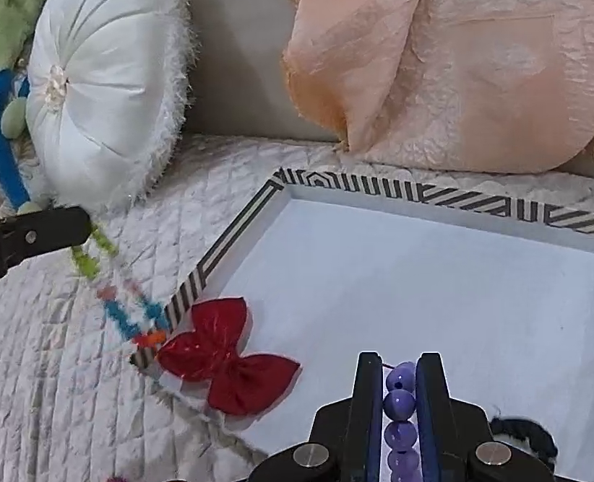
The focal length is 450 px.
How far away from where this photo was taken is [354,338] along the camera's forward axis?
0.30 meters

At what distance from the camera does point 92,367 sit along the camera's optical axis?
1.280ft

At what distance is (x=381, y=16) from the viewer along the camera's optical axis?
33.5 centimetres

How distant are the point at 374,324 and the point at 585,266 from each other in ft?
0.52

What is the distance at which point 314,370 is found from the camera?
0.974ft

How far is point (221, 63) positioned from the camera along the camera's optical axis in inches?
22.19

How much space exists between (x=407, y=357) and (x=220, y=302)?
15.5 centimetres

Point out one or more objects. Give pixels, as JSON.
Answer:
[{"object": "purple bead bracelet", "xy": [401, 427]}]

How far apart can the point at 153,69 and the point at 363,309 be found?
0.37m

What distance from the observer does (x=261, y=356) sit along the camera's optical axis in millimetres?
305

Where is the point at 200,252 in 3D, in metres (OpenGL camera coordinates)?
(-0.099, -0.011, -0.451)

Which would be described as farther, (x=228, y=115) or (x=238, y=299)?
(x=228, y=115)

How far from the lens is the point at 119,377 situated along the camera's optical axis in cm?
36.8

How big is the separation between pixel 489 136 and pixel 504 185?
48 millimetres

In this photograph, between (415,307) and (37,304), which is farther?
(37,304)

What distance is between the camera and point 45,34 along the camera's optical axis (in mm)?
546

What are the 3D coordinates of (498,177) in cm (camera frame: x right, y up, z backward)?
(17.8, 5.9, -36.7)
